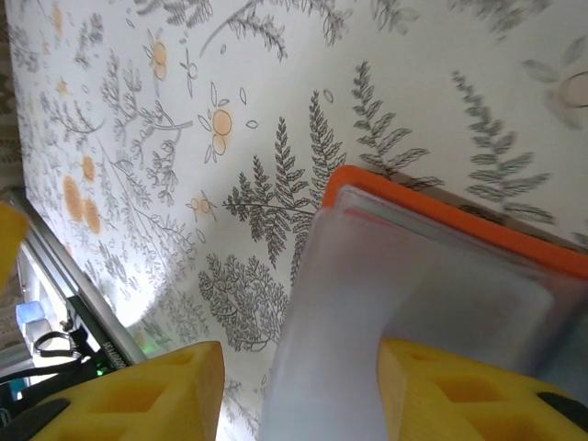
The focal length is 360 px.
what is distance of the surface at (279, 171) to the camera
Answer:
14.1 centimeters
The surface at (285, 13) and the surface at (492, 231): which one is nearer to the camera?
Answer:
the surface at (492, 231)
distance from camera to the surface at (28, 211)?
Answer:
42.5 centimeters
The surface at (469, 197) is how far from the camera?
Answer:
9.7 centimeters
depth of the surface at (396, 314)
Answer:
9.8 centimeters
